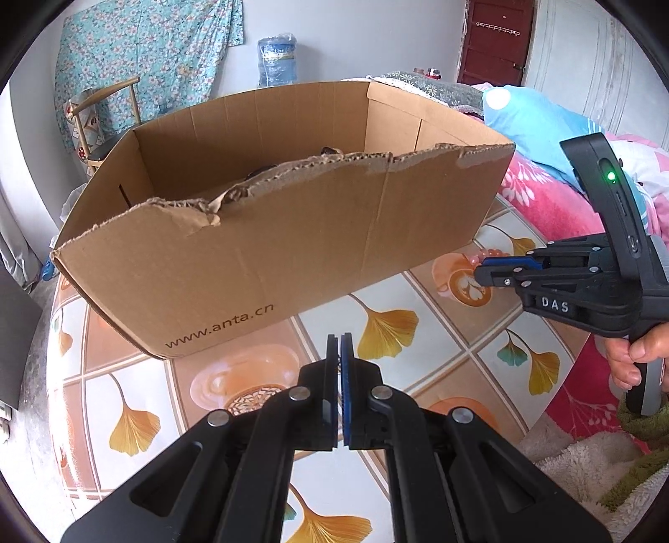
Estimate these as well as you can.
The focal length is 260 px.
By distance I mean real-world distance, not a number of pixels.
distance between the spot at pixel 149,314 and the spot at pixel 139,338: 1.0 inches
distance the spot at pixel 434,79 to the spot at pixel 228,133: 27.5 inches
the spot at pixel 536,378 distance from viewpoint: 5.6 inches
closer to viewer the spot at pixel 397,168 vs the spot at pixel 434,79: the spot at pixel 397,168
the spot at pixel 139,338 distance to camera: 4.6 inches
further back: the spot at pixel 391,92 or the spot at pixel 149,314: the spot at pixel 391,92
the spot at pixel 391,92 / the spot at pixel 397,168 distance: 8.3 inches
the spot at pixel 228,133 z-depth: 9.4 inches
